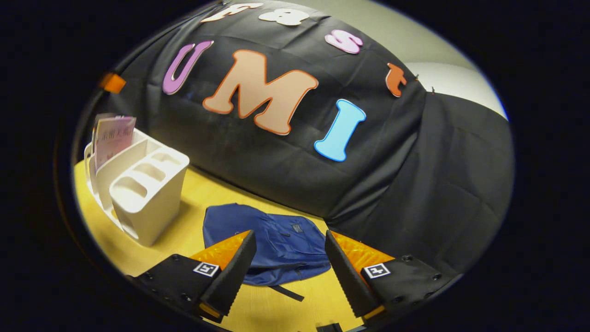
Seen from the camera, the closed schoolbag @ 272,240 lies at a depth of 16 in.
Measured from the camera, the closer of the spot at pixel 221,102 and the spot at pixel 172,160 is the spot at pixel 172,160.
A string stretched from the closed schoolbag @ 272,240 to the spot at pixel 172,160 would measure 15 in.
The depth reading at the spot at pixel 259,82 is 18 in.
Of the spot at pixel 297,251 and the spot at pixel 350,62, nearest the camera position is the spot at pixel 297,251.
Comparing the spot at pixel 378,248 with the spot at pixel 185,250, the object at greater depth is the spot at pixel 378,248.
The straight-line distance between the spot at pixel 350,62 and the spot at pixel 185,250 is 41 in.
